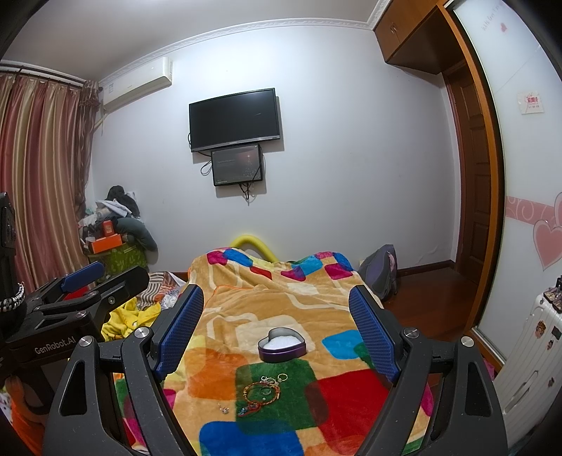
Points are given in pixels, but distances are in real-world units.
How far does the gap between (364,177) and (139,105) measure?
7.286ft

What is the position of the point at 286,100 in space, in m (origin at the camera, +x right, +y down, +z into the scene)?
(0.100, -1.072, 1.525)

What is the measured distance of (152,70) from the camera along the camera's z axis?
4.452 feet

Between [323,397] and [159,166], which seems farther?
[159,166]

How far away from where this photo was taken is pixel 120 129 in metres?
1.630

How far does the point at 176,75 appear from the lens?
58.81 inches

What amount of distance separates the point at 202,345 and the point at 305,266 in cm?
69.5

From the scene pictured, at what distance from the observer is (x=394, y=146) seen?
154.5 cm

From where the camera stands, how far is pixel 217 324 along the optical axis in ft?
1.750

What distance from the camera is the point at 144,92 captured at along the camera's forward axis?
5.018ft

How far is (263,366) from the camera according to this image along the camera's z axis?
0.388 meters

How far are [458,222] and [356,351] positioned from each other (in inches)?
82.38

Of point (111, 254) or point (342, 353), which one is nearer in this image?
point (342, 353)

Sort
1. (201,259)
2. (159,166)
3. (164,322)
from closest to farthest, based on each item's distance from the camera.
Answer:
(164,322)
(201,259)
(159,166)

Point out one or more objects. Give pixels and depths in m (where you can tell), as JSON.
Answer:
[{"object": "backpack", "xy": [381, 270], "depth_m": 1.479}, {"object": "white suitcase", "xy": [527, 354]}]

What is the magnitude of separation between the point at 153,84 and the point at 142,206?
1.201m

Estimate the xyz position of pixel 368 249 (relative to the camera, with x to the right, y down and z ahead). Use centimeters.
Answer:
(82.8, 15.1, 176.6)

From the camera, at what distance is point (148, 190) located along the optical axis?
1756mm
